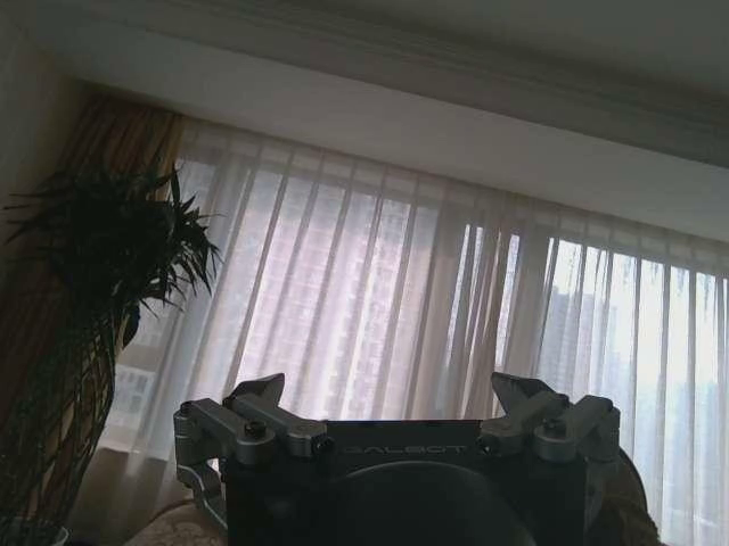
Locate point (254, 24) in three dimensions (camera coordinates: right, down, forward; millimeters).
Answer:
(-449, -1027, 1798)

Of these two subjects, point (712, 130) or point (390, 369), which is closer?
point (712, 130)

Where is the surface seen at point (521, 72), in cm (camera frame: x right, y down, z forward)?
(63.0, -84.1, 181.4)

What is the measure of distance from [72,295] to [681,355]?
307.8 cm

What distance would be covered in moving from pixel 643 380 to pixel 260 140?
2606 mm

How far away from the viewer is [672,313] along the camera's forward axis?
2.635 m

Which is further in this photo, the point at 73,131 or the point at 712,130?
the point at 73,131

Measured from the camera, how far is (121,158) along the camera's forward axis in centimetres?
239.5

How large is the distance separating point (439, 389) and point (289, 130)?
160.4 centimetres

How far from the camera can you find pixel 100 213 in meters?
1.615

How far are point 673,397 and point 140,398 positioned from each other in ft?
9.562

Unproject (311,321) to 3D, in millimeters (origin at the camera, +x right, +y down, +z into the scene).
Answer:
(-297, 232, 2451)

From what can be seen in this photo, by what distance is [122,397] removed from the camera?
7.580 ft

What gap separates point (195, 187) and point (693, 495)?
3.231 m

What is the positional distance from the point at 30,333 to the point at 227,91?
59.19 inches

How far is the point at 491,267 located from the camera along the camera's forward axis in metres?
2.599

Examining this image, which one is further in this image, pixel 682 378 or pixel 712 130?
pixel 682 378

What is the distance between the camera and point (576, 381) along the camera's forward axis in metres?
2.520

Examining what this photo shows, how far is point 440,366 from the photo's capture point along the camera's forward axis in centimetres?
245.6

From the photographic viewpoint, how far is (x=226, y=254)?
2456 millimetres

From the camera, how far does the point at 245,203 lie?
8.413 ft
